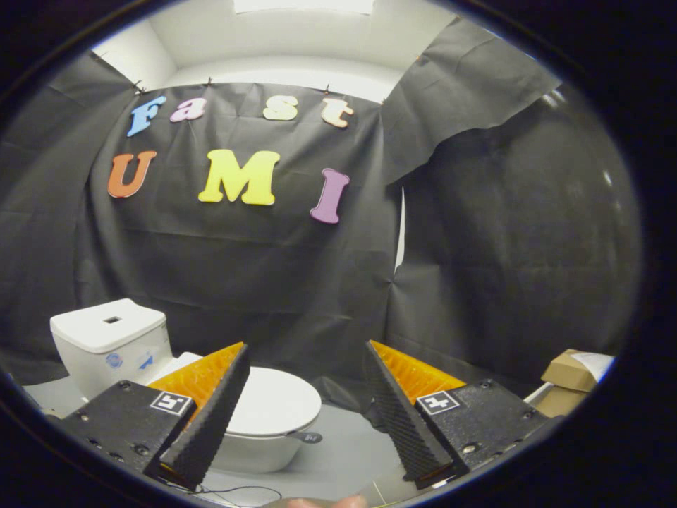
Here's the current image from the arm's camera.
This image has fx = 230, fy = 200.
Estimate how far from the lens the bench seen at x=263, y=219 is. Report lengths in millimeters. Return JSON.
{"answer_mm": null}
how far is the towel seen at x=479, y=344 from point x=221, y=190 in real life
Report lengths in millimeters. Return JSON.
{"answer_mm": null}
